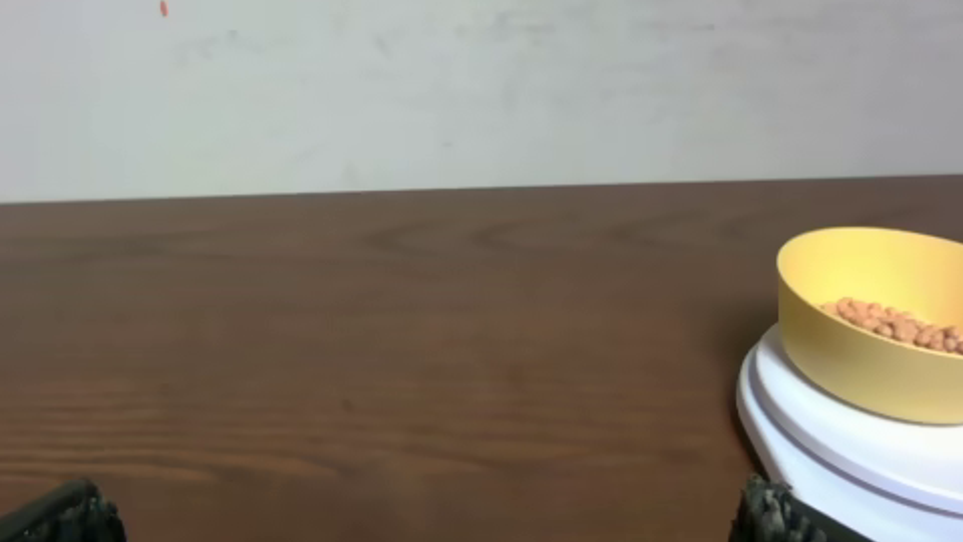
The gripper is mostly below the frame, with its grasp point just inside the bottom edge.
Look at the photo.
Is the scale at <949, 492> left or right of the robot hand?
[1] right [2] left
[1] right
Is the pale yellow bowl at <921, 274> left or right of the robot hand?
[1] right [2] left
[1] right
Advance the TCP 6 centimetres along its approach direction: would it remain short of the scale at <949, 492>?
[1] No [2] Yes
[2] Yes
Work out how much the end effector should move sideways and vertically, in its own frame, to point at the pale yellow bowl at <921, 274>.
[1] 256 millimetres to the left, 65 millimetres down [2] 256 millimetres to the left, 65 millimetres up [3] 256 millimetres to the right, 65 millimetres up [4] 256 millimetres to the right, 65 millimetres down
[4] 256 millimetres to the right, 65 millimetres down
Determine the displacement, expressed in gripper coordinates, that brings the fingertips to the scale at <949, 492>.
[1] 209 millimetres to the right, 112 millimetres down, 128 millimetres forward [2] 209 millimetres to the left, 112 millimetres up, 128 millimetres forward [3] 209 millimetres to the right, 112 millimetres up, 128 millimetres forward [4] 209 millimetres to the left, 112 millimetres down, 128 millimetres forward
[1] 209 millimetres to the right, 112 millimetres down, 128 millimetres forward
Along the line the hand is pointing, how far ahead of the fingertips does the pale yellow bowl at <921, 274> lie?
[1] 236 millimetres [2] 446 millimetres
[1] 236 millimetres
